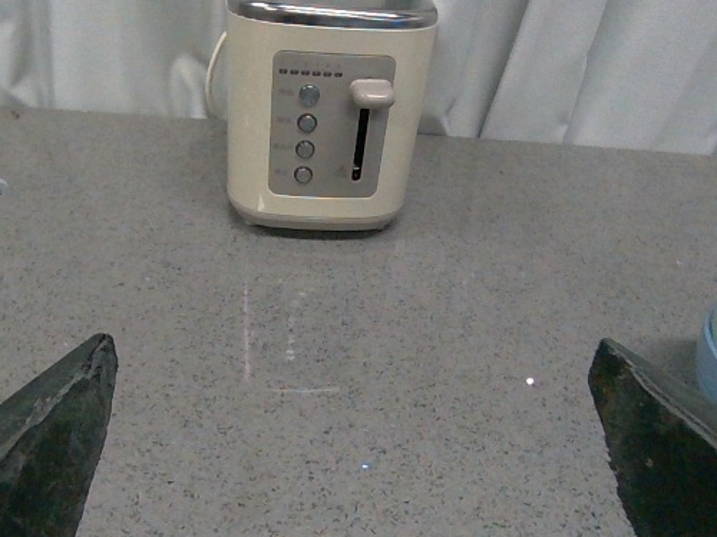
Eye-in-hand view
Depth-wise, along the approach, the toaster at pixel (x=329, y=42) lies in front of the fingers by 331 millimeters.
